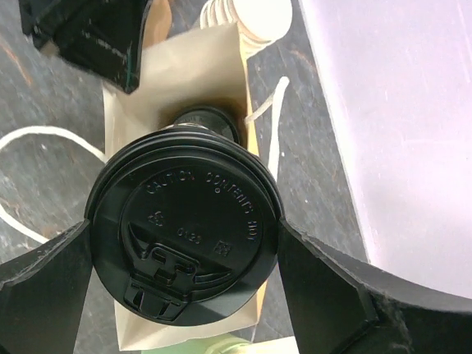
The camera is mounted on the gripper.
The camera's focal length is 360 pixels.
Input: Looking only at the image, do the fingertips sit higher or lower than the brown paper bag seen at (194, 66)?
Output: lower
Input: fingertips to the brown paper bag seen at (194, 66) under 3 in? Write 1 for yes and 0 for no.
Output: 0
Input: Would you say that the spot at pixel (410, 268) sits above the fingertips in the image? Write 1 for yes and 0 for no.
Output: 0
